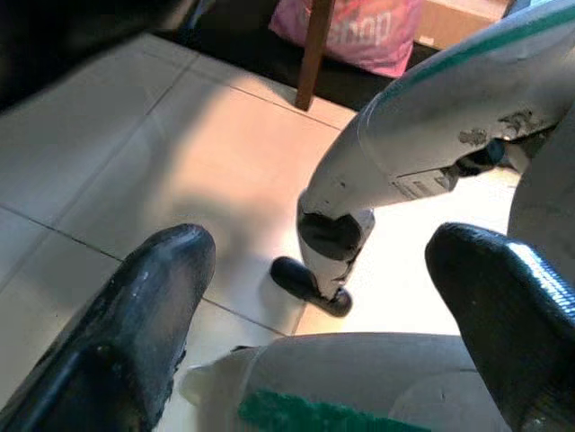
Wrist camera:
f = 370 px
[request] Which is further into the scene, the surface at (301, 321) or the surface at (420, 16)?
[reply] The surface at (420, 16)
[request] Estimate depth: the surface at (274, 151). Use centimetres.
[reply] 90.8 cm
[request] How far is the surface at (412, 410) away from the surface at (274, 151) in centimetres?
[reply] 80.3 cm
